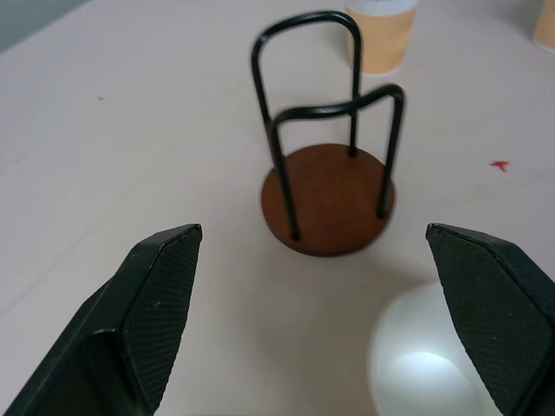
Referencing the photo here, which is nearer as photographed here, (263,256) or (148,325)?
(148,325)

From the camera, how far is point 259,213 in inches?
10.84

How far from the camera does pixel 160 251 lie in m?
0.07

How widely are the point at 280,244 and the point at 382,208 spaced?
0.258 ft

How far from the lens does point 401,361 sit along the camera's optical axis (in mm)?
199

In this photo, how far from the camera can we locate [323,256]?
0.800ft

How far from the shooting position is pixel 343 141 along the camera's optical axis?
0.30 m

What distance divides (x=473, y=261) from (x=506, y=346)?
0.064 ft

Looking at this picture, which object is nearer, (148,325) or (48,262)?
(148,325)

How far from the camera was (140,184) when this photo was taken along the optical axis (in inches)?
12.65

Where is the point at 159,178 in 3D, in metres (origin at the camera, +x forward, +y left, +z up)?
(0.321, 0.111, 0.029)

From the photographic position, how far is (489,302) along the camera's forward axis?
7.4cm

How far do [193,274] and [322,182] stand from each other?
0.624 ft

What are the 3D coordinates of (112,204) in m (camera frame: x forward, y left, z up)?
(0.313, 0.152, 0.005)

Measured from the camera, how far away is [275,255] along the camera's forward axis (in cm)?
25.3

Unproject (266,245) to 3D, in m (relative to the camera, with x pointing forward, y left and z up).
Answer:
(0.258, 0.008, -0.027)

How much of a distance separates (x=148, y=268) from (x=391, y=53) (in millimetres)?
325

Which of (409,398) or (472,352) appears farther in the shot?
(409,398)

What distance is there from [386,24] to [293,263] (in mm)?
224

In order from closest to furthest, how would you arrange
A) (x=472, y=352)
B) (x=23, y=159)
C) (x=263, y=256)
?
1. (x=472, y=352)
2. (x=263, y=256)
3. (x=23, y=159)

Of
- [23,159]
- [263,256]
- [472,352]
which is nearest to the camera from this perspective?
[472,352]

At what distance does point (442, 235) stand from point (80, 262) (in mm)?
286

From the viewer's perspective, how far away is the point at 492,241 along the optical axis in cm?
7.8
